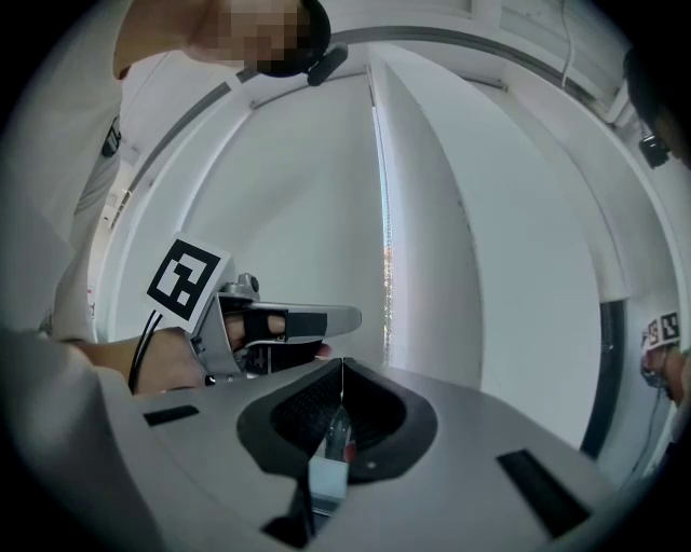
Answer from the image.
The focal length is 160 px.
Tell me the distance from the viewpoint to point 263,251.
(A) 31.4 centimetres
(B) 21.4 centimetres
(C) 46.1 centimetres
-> (A) 31.4 centimetres
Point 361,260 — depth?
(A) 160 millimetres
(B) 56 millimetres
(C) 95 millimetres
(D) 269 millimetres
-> (D) 269 millimetres
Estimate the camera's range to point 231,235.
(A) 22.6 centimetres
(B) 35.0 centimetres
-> (B) 35.0 centimetres
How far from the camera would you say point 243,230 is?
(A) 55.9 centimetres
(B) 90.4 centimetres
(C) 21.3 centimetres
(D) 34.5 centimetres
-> (D) 34.5 centimetres
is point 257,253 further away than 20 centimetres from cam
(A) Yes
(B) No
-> (A) Yes
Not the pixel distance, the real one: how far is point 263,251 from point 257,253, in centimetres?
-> 1.7 centimetres
